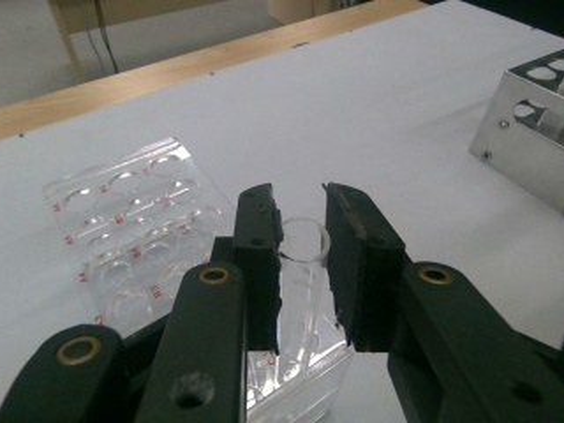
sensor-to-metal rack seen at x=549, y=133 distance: 28 centimetres
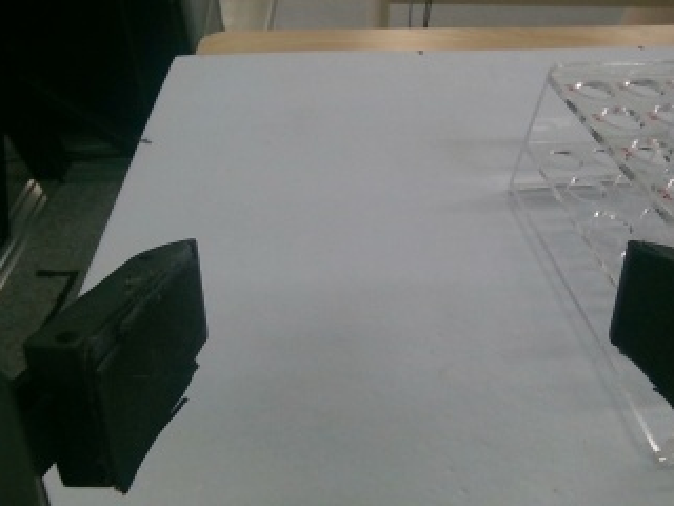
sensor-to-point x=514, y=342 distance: 19 centimetres
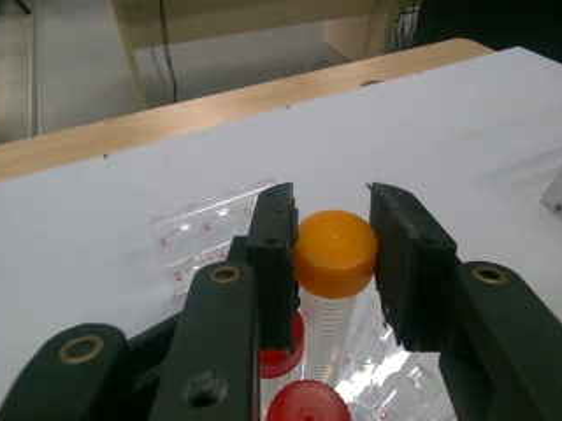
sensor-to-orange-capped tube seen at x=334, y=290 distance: 10 centimetres
